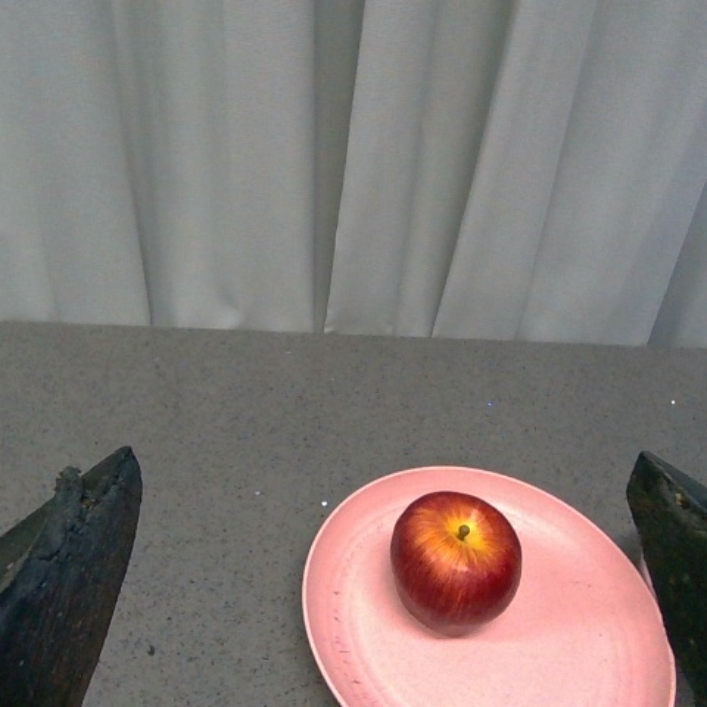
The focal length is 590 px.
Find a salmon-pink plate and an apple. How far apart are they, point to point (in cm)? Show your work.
Salmon-pink plate: at (581, 639), depth ~ 37.0 cm
Apple: at (455, 556), depth ~ 33.9 cm
Difference across the image ~ 10.8 cm
Depth difference = 37.0 - 33.9 = 3.1 cm
Total distance = sqrt(difference across the image**2 + depth difference**2) = sqrt(10.8**2 + 3.1**2) = 11.2 cm
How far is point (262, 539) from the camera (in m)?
0.433
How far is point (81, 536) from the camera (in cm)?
7.8
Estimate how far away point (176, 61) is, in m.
0.530
